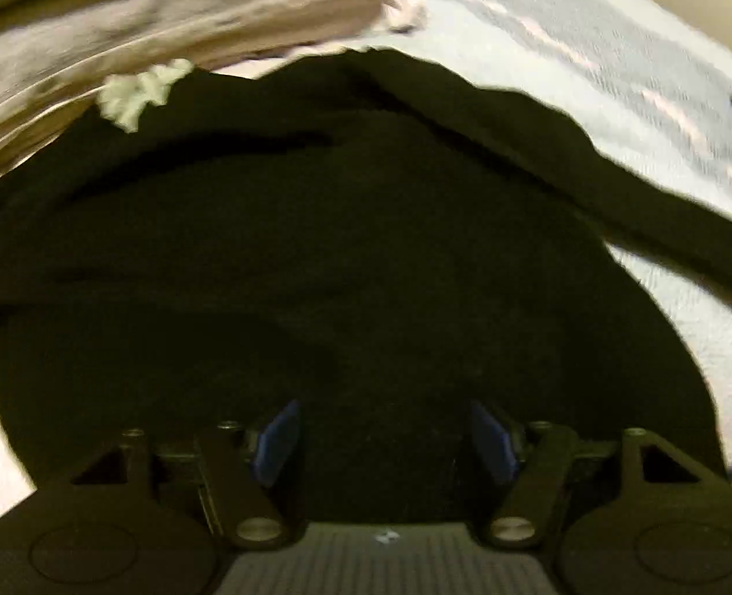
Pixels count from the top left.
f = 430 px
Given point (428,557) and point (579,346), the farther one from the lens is point (579,346).
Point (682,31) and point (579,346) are 85.8 cm apart.
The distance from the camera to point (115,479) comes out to 7.8 cm.
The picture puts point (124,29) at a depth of 32.0 cm.
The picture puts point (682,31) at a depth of 56.8 cm.
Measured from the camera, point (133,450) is 8.2 cm away.
